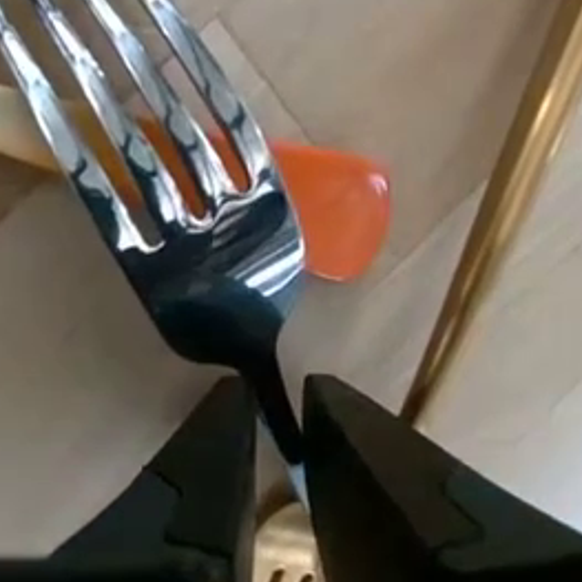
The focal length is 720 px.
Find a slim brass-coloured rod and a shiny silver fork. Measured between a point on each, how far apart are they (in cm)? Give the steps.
Slim brass-coloured rod: pixel (492, 229), depth ≈ 11.0 cm
Shiny silver fork: pixel (211, 266), depth ≈ 8.6 cm
Offset across the image ≈ 4.5 cm
Depth offset = 11.0 - 8.6 = 2.4 cm
Straight-line distance = sqrt(offset across the image^2 + depth offset^2) = sqrt(4.5^2 + 2.4^2) = 5.1 cm
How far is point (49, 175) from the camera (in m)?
0.089
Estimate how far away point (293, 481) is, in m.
0.112
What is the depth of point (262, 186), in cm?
8.7
